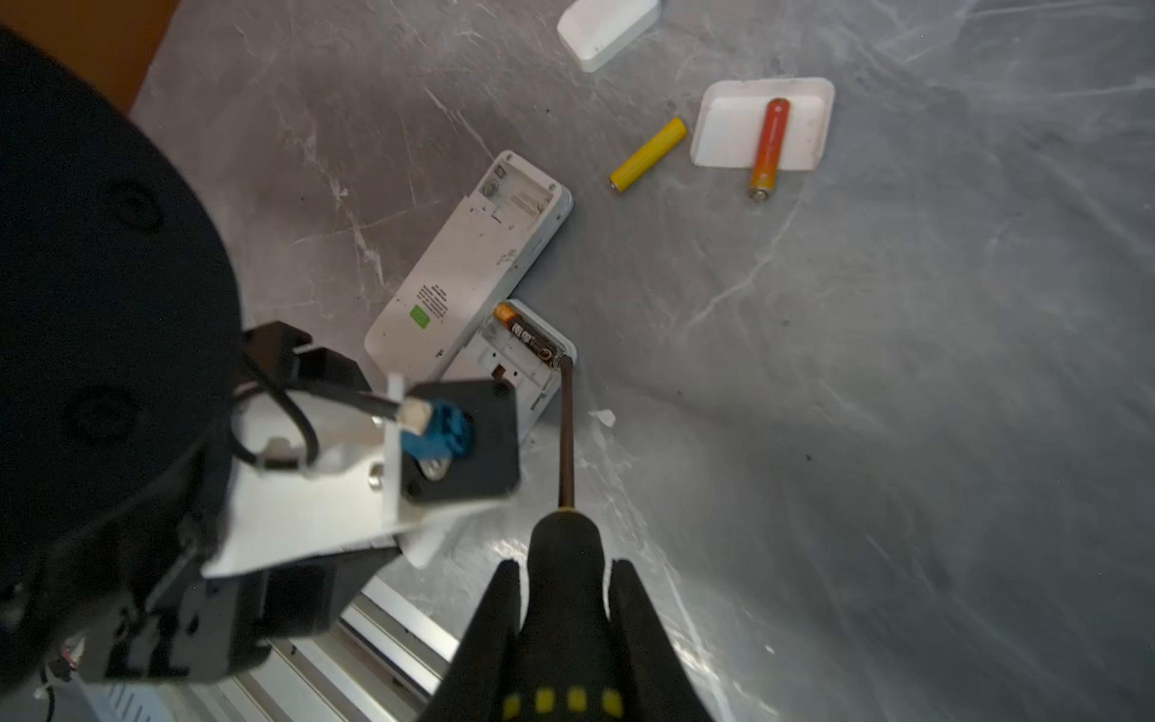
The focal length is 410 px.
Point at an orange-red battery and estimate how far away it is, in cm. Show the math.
Position in the image: (764, 176)
Endpoints: (759, 200), (780, 98)
Apparent size = √((780 − 759)² + (200 − 98)²) = 104 px
True size ≈ 4.6 cm
Distance = focal length × true size ÷ apparent size = 410 × 4.6 ÷ 104 = 18.1 cm
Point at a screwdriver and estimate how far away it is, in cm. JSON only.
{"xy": [563, 683], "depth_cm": 6.1}
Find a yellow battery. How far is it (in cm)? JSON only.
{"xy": [671, 133], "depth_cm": 20.3}
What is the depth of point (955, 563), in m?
0.141
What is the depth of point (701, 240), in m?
0.196
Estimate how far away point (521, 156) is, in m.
0.245
